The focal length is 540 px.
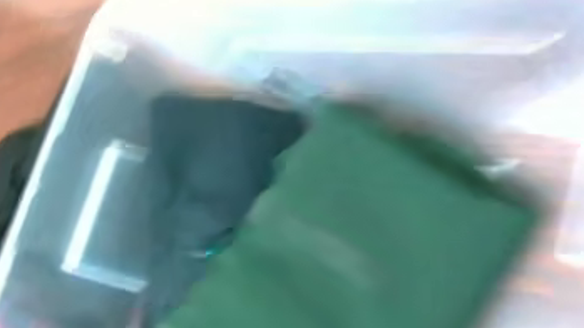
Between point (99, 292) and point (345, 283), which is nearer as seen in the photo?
point (345, 283)

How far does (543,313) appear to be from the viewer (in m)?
0.28

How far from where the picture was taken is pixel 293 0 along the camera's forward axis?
11.16 inches

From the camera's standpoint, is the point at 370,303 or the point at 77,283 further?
the point at 77,283

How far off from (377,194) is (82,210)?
0.20m

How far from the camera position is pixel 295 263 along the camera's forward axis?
0.29m

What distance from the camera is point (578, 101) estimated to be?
26.9 cm

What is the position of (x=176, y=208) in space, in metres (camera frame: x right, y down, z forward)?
(-0.077, 0.030, 0.368)

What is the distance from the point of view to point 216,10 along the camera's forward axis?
321 mm

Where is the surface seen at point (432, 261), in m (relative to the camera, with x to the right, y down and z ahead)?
(0.074, 0.051, 0.280)

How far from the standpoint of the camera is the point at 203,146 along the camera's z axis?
37.2cm

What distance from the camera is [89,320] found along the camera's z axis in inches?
14.67

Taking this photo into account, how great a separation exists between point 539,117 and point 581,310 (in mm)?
104

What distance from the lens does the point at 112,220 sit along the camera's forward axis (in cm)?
37.6

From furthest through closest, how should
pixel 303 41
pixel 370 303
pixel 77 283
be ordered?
pixel 77 283
pixel 303 41
pixel 370 303

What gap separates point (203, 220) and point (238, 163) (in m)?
0.04

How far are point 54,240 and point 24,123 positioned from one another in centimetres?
38.7
